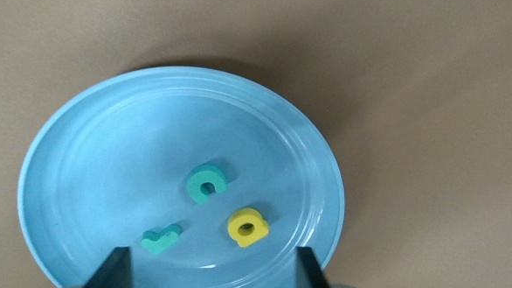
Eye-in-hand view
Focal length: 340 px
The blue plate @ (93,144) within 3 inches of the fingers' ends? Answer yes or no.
No.

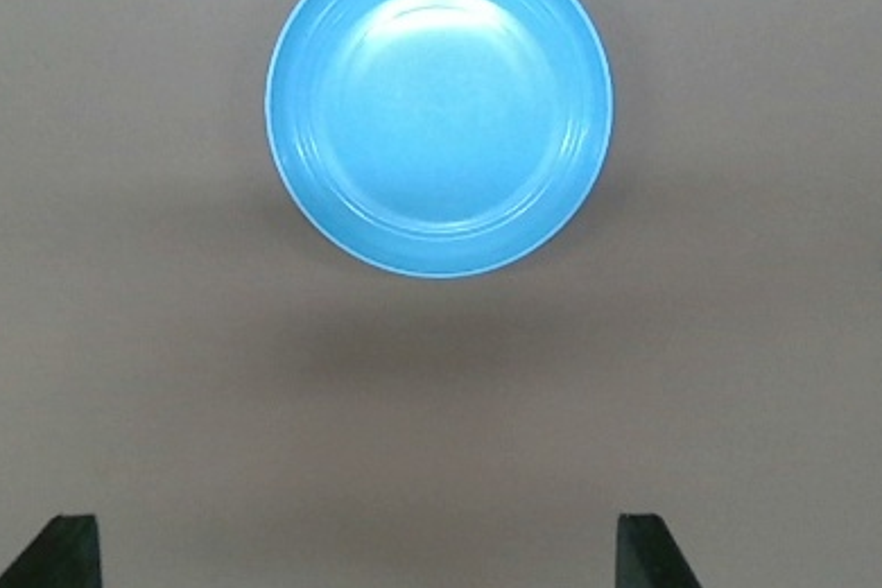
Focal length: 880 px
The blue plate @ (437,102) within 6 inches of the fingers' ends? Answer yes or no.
No.

